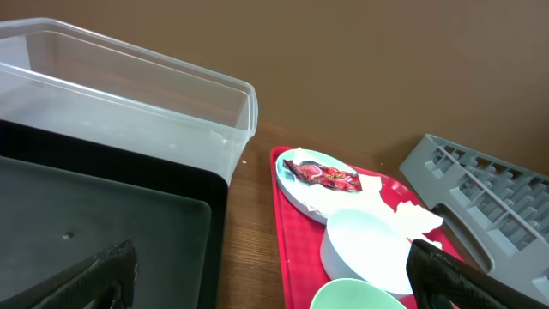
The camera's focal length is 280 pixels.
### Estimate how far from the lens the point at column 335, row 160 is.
Somewhere near 51.0 centimeters.

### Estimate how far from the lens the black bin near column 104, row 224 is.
Somewhere near 26.9 centimeters.

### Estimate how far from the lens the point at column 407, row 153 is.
Somewhere near 66.8 centimeters.

